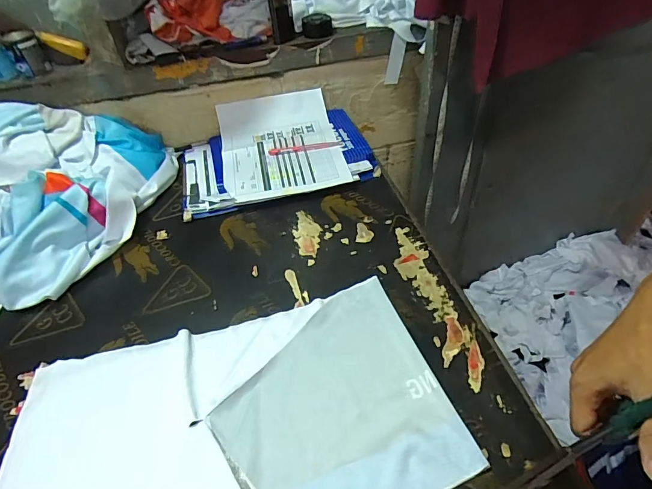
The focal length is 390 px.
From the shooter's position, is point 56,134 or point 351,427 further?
point 56,134

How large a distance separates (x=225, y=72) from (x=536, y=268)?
1.06 metres

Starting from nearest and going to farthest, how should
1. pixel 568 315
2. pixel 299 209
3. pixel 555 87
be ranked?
pixel 299 209, pixel 555 87, pixel 568 315

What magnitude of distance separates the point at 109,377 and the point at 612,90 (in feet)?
3.70

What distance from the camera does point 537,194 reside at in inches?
42.95

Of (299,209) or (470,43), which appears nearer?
(299,209)

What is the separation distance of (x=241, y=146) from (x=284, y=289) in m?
0.34

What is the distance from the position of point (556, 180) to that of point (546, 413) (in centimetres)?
66.2

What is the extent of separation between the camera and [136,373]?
0.46 metres

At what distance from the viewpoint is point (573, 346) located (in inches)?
44.91

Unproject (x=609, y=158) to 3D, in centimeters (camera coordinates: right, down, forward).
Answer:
(76.5, -23.3, 106.1)

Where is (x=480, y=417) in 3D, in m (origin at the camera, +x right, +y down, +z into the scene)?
(0.156, 0.174, 0.396)

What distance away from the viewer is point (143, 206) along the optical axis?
0.68m

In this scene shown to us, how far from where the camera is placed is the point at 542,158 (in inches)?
39.43

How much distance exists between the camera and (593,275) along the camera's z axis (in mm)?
1184

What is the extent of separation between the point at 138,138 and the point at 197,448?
546 millimetres

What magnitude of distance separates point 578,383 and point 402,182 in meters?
0.72

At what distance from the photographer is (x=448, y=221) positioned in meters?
1.04

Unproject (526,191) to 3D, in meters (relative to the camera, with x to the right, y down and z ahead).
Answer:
(0.547, -0.144, 1.072)

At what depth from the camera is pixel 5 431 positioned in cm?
42.3

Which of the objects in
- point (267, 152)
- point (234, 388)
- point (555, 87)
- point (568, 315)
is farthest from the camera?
point (568, 315)

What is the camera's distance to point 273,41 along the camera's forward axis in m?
0.72
